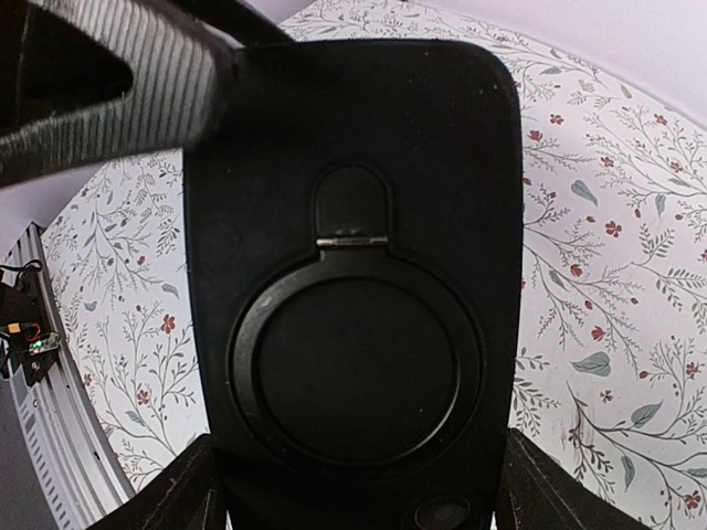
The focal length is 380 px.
[INFO] pixel (347, 51) distance from viewpoint (centimetres): 7.2
[INFO] pixel (457, 19) or pixel (655, 328) farther away: pixel (457, 19)
[INFO] distant one of pixel (666, 232), pixel (155, 179): pixel (155, 179)
[INFO] measured distance pixel (590, 292) to pixel (655, 328) (centimetres): 6.7
[INFO] greater camera distance (pixel (590, 292), pixel (176, 235)): pixel (176, 235)
